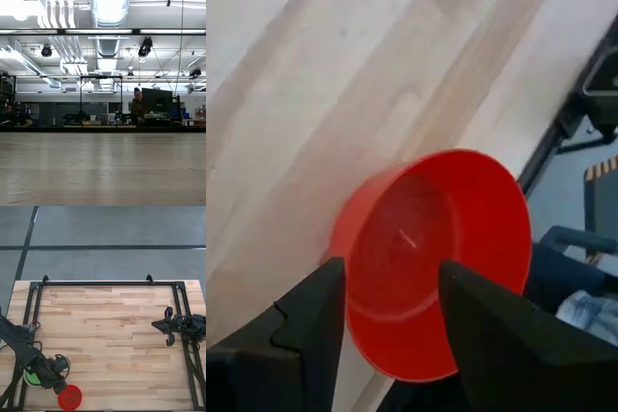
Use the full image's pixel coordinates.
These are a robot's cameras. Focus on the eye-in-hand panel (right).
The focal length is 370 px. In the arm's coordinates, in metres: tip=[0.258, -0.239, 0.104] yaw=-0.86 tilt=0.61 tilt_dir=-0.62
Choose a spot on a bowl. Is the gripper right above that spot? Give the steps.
Bowl: at (389, 275)
Going straight down, the gripper lands at: (275, 215)
Gap right in the image ≈ 0.067 m
Gap up in the image ≈ -0.045 m
Image right, in the arm's axes = (cos(yaw), sin(yaw)) = (cos(-0.86), sin(-0.86)) = (0.652, -0.758)
Image up, in the arm's axes = (-sin(yaw), cos(yaw)) = (0.758, 0.652)
Move = gap right · image right + gap up · image up = 0.067 · (0.652, -0.758) + (-0.045) · (0.758, 0.652) = (0.010, -0.080) m
Target = tip + move = (0.258, -0.239) + (0.010, -0.080) = (0.268, -0.319) m
Distance to move = √(0.010² + (-0.080)²) = 0.081 m
Lined up (within 0.02 m)? 0.081 ≥ 0.02, so no
